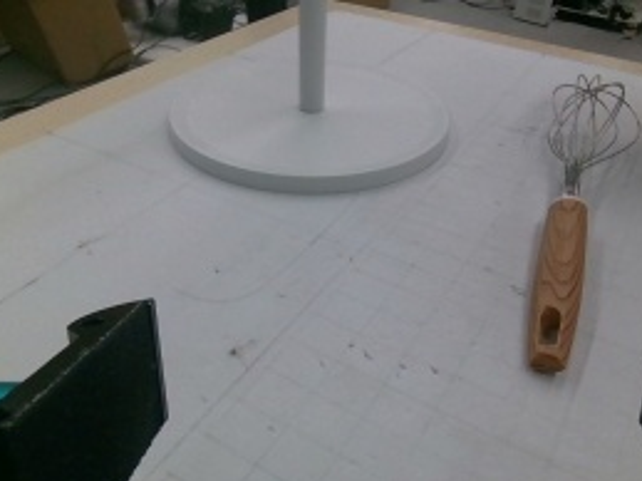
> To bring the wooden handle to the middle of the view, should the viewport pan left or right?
Right
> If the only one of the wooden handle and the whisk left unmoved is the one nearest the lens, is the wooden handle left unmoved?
Yes
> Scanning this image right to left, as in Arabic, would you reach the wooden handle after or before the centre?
Before
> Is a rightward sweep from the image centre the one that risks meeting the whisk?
Yes
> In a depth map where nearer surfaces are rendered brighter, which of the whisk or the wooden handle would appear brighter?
The wooden handle
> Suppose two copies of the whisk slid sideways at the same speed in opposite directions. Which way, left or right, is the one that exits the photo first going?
Right
